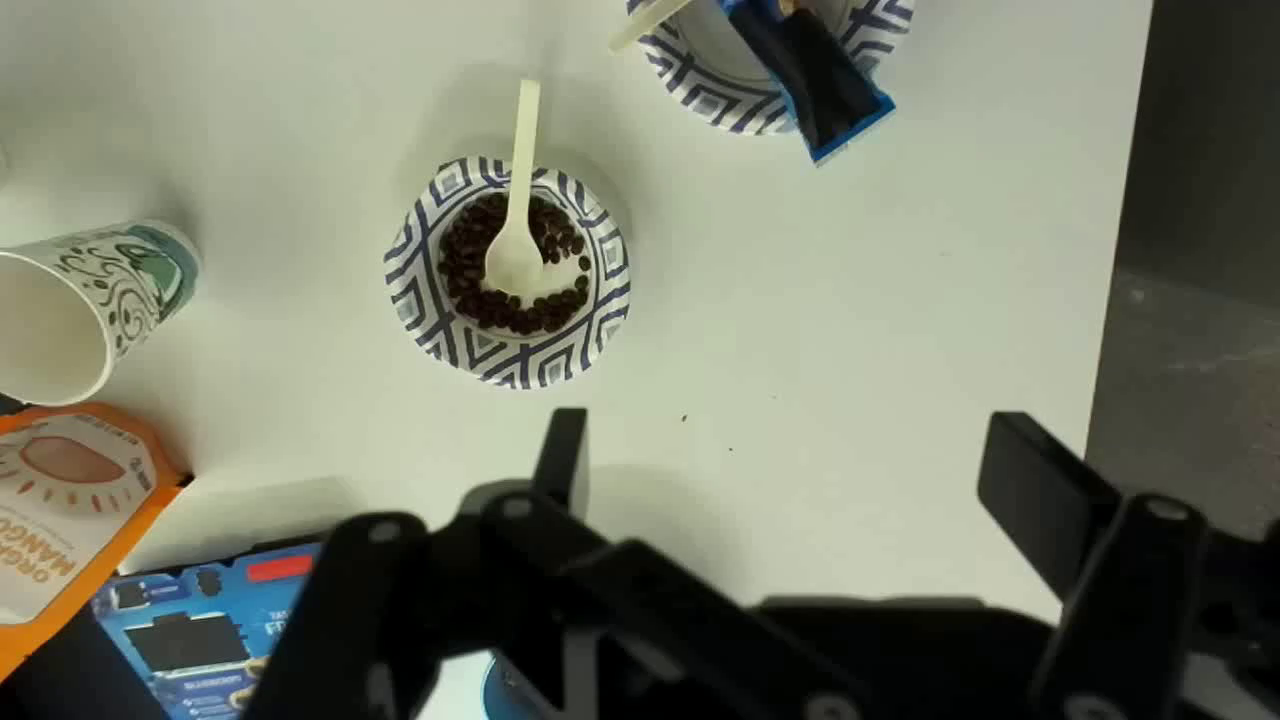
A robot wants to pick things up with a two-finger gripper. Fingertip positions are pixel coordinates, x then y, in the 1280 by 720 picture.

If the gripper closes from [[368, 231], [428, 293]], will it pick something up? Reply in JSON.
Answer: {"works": false, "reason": "finger_hits_object"}

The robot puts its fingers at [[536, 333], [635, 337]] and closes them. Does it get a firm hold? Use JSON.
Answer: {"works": false, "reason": "slips"}

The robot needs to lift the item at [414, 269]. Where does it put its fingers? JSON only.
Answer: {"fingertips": [[396, 191], [457, 255]]}

